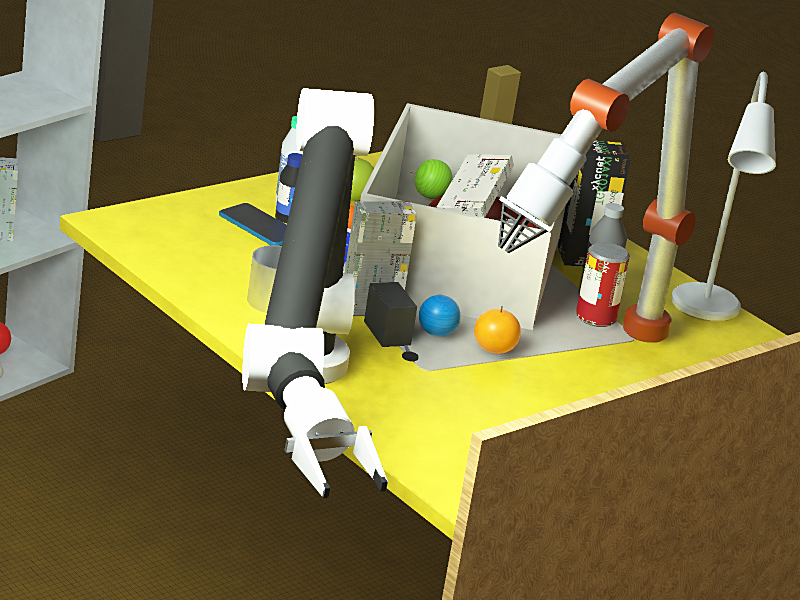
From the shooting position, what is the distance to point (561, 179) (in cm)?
305.3

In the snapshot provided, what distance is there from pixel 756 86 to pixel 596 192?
37.3 centimetres

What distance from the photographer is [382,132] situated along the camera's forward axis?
609.8 cm

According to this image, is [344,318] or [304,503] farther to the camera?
[304,503]

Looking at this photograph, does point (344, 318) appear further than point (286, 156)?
No

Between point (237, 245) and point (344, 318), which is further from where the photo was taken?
point (237, 245)

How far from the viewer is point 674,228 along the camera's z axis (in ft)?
11.204

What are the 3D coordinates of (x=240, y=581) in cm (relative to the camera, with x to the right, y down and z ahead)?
(-29.7, 52.4, 413.3)

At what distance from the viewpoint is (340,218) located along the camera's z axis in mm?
3190

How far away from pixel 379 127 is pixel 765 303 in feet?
4.099

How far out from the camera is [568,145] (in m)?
3.050

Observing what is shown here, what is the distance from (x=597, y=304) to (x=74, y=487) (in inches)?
51.33

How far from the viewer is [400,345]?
3.384 meters

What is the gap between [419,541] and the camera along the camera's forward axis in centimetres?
433.6

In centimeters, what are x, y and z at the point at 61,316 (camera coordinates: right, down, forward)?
(-71.2, 3.5, 467.6)

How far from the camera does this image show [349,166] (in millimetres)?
3141

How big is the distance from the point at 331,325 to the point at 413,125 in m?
0.686
